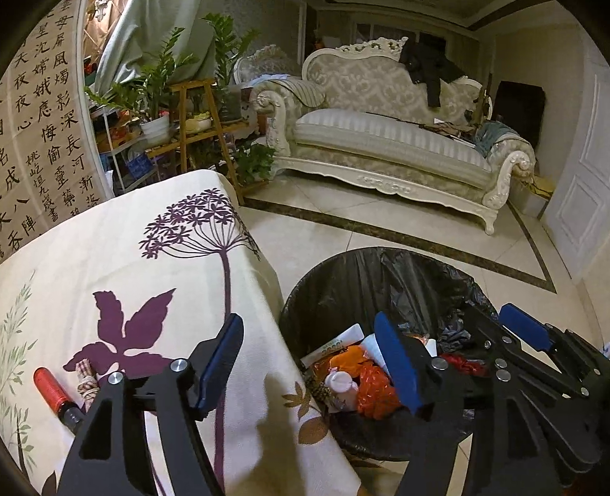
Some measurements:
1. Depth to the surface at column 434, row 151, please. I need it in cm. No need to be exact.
112 centimetres
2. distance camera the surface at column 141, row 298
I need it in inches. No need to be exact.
6 inches
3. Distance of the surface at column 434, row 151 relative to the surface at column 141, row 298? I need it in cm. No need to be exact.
142 centimetres
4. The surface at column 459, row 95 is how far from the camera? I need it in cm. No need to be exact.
129 centimetres
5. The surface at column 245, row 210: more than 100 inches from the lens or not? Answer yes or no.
No
